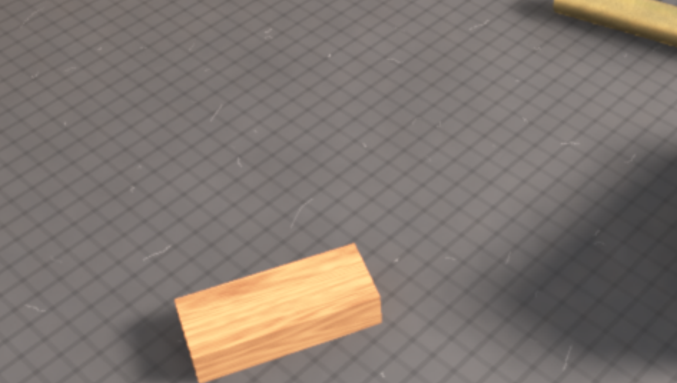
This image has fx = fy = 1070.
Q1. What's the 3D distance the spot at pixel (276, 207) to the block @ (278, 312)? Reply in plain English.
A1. Estimated: 9.8 centimetres.

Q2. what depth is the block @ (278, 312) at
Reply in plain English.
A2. 56.8 centimetres from the camera.

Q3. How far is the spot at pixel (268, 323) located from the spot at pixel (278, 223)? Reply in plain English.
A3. approx 9.3 centimetres

